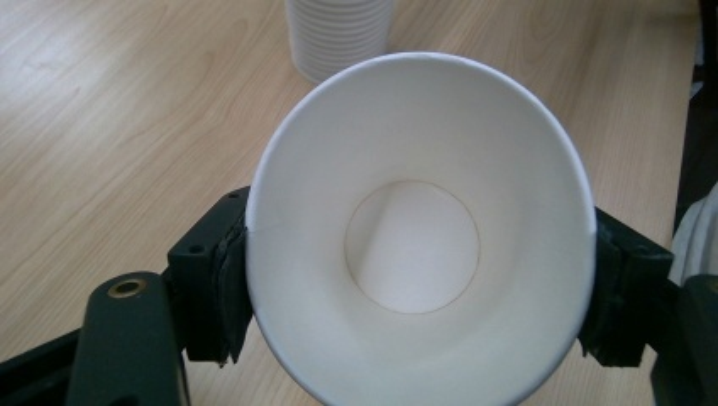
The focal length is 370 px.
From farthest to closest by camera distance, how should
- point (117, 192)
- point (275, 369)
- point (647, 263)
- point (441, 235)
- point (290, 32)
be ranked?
point (290, 32), point (117, 192), point (275, 369), point (441, 235), point (647, 263)

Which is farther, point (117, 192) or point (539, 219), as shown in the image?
point (117, 192)

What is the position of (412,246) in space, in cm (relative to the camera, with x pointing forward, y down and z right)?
(12.6, 1.5, 1.8)

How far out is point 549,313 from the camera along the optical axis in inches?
3.11

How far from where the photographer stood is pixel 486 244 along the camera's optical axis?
112 mm

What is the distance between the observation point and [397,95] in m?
0.092

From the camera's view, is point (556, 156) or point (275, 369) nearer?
point (556, 156)

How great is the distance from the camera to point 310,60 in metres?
0.256

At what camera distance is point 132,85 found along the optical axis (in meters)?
0.264

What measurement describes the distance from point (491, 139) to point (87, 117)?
0.274 meters

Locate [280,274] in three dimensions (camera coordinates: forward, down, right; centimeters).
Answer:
(8.7, 1.7, -1.9)

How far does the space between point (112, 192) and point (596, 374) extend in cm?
30.4

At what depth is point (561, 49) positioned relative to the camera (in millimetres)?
307

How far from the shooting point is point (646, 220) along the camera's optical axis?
0.800 ft

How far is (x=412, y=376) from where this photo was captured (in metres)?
0.084

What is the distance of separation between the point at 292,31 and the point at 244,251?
0.698 ft

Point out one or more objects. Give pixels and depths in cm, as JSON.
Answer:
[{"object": "smooth conical paper cup", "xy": [419, 246], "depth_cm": 12.5}]

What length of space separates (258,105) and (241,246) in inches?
8.08
